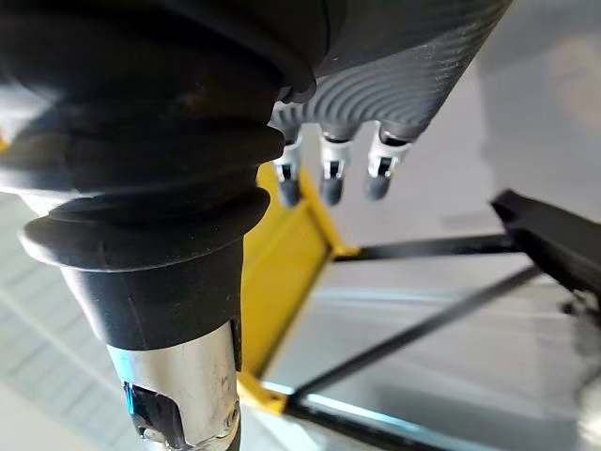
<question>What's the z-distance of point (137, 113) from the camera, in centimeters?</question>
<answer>4.5</answer>
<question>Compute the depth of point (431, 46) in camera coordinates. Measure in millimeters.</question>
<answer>74</answer>
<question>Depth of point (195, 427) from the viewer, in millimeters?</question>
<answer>86</answer>
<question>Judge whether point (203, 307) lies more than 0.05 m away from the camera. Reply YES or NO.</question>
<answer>YES</answer>
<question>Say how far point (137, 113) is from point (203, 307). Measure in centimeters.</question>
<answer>4.6</answer>
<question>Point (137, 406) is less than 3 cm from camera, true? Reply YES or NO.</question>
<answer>NO</answer>
